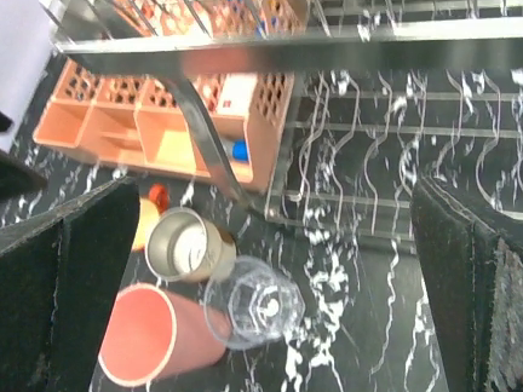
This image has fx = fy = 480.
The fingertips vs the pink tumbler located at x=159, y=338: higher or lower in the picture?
The fingertips are higher in the picture.
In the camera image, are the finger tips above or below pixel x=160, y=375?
In the camera image, the finger tips are above pixel x=160, y=375.
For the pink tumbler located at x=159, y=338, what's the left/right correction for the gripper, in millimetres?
Maybe 146 mm to the left.
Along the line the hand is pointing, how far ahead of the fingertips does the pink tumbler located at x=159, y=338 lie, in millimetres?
It's 76 mm.
